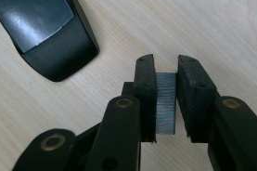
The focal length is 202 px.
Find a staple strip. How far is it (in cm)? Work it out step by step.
Pixel: (165, 102)
Edge pixels: (165, 72), (165, 134)
Span in the image = 134 − 72 = 62 px
Physical span ≈ 3.0 cm
Depth = focal length × physical span / span in the image = 202 × 3.0 / 62 = 9.8 cm
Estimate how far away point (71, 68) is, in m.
0.134
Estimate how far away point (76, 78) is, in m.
0.140
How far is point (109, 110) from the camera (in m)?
0.068
